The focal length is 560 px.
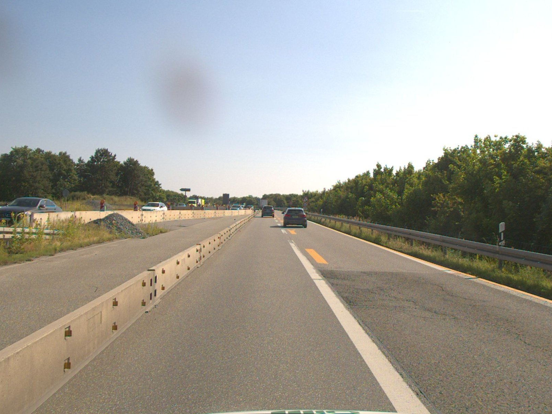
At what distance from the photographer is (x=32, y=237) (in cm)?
1693

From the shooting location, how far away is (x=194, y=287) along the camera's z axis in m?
10.3

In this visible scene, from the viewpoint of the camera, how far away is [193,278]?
1167 cm

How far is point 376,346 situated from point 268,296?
3.56 m

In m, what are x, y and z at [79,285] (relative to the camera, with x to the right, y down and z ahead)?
(-3.59, 1.37, 10.25)

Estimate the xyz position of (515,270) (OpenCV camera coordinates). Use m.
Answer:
(5.85, 1.47, 13.53)

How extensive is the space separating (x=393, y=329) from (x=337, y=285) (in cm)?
396

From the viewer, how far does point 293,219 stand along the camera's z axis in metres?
40.6

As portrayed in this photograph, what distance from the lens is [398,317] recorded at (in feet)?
25.8

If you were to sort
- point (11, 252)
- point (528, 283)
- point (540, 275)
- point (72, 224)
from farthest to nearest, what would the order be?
point (72, 224) > point (11, 252) > point (540, 275) > point (528, 283)

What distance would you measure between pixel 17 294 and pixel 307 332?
17.0 feet

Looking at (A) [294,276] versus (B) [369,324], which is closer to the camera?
(B) [369,324]

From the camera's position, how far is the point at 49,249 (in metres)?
16.7

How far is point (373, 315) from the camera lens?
7.86m

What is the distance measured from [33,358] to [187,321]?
3.39 m

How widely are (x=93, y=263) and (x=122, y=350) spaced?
883cm

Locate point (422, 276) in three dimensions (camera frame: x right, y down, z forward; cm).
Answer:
(340, 155, 1291)

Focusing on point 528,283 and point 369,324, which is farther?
point 528,283

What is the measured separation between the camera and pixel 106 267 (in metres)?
13.4

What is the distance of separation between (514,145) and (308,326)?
2053 cm

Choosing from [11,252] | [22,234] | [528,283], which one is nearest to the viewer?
[528,283]

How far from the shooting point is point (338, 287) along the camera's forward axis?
34.8ft
